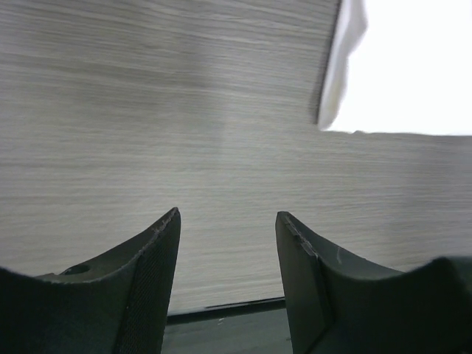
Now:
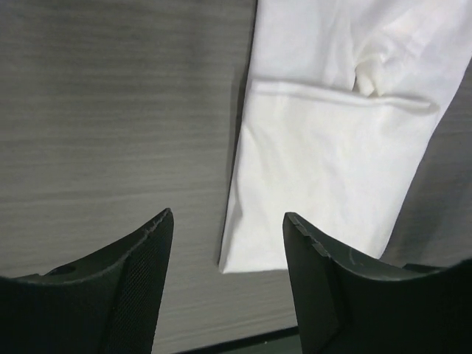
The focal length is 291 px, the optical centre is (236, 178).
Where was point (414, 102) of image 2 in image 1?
out of view
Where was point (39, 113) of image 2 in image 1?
out of view
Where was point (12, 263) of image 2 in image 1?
[38, 160]
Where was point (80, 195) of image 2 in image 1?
[138, 76]
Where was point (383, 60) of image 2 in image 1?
out of view
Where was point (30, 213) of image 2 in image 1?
[71, 90]
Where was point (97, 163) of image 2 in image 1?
[166, 33]
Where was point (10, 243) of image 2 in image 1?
[40, 129]
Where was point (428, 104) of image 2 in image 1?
out of view
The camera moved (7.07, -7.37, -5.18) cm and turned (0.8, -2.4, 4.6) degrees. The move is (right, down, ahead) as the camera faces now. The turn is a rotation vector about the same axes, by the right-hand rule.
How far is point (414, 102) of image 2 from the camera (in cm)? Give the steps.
In image 1: out of view, so can't triangulate
Depth by eye: about 30.0 cm
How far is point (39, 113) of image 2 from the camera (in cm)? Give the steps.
In image 1: out of view, so can't triangulate
Depth by eye: about 21.0 cm
